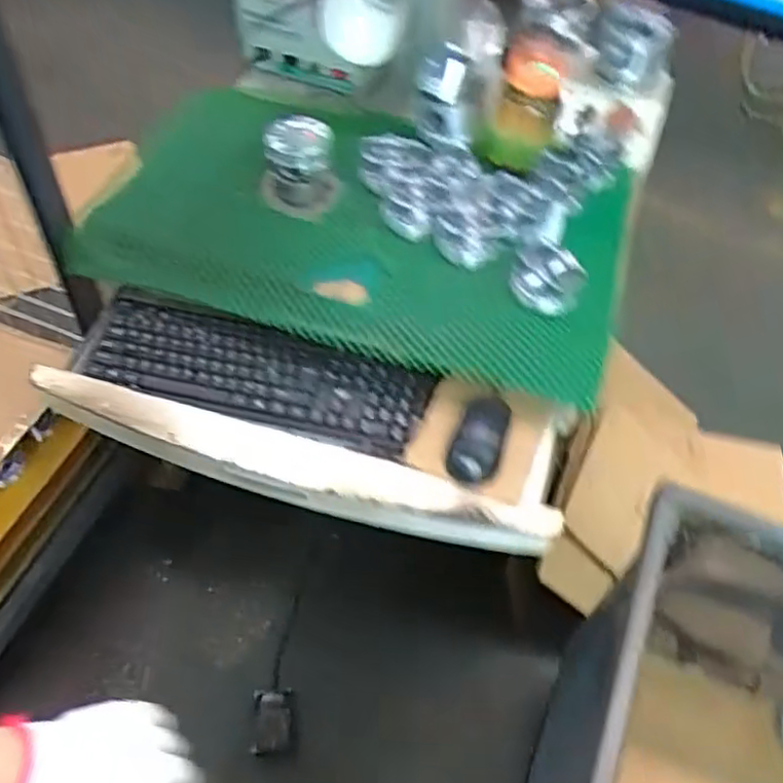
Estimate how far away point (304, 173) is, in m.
0.89
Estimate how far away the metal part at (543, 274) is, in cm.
88.4
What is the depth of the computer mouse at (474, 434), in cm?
80.0
